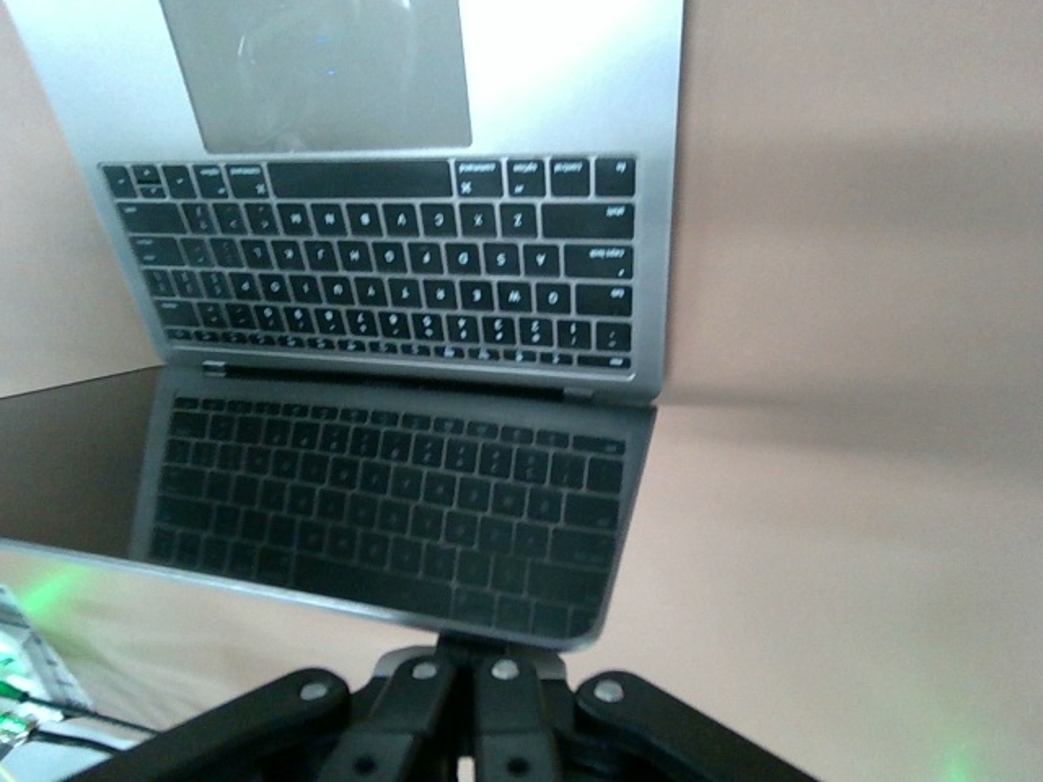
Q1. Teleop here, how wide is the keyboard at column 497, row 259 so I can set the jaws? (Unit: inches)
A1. 4.0 inches

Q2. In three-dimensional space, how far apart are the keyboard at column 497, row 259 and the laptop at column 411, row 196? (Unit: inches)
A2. 1.9 inches

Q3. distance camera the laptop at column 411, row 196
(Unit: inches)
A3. 11.4 inches

